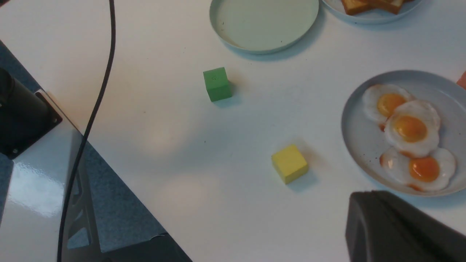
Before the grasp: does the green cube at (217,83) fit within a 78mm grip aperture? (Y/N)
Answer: Y
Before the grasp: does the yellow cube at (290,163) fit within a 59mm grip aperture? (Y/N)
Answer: Y
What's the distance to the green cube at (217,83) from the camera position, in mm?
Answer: Approximately 491mm
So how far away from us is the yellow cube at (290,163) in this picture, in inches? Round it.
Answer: Approximately 17in
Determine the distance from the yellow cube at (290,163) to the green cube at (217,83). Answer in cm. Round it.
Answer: Approximately 16cm
